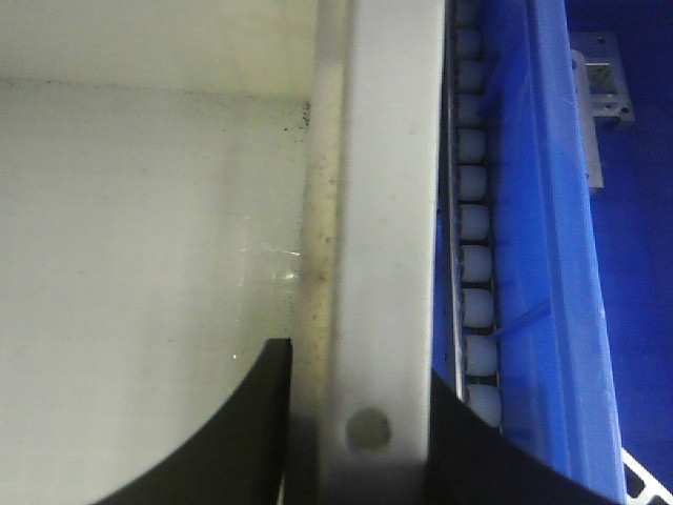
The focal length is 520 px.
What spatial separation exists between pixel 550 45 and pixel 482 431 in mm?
255

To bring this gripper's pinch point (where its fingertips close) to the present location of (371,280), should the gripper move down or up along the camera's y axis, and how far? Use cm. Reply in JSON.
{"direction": "up", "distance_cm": 2.4}

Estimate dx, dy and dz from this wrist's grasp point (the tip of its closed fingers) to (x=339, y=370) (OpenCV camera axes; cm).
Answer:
(0.0, -1.2, -5.0)

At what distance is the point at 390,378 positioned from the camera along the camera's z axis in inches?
2.79

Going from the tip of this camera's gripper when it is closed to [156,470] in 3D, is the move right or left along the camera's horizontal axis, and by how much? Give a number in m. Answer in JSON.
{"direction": "left", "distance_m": 0.023}

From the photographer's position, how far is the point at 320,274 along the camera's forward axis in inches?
3.04

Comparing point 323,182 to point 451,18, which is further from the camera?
point 451,18

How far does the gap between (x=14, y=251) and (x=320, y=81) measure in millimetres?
272

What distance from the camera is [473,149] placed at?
45.1 cm

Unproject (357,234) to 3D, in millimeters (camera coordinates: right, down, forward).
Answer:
(3, 0, 73)

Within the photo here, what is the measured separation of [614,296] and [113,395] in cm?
36.2

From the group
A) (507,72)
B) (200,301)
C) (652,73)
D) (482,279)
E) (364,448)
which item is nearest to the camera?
(364,448)

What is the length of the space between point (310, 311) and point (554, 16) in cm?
27.6

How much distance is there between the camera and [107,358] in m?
0.28

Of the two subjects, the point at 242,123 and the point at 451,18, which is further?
the point at 451,18

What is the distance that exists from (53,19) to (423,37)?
25.1 centimetres

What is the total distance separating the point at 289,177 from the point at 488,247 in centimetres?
19.2

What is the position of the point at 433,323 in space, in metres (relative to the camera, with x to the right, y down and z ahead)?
(0.065, 0.059, 0.352)

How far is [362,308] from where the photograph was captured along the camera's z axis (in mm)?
72

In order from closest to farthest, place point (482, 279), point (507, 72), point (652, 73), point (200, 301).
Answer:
point (200, 301) → point (507, 72) → point (482, 279) → point (652, 73)

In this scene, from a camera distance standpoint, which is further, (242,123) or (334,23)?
(242,123)

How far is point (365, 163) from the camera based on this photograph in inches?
2.92

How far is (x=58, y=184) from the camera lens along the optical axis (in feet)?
0.99

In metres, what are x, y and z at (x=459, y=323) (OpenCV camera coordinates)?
(0.095, 0.067, 0.405)

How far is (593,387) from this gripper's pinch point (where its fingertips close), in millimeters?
139

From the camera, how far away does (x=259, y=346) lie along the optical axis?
28.5cm

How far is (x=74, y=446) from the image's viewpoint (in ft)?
0.89
